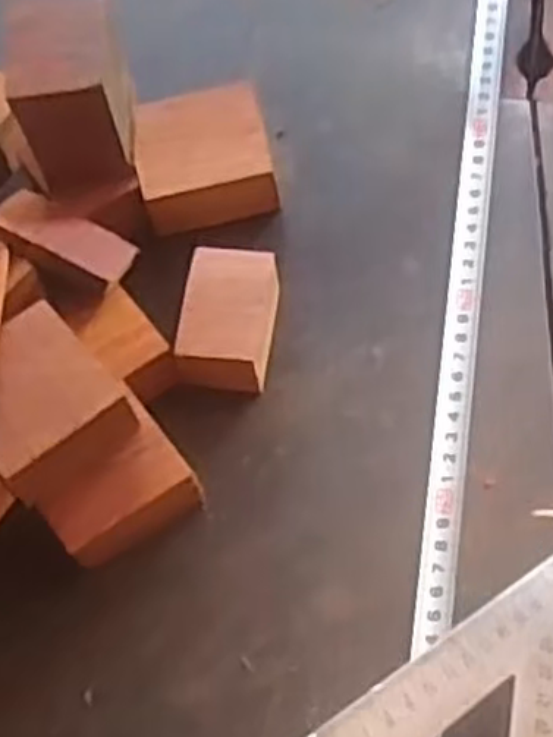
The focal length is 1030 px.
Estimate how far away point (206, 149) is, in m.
0.466
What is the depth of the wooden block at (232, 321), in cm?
44.8
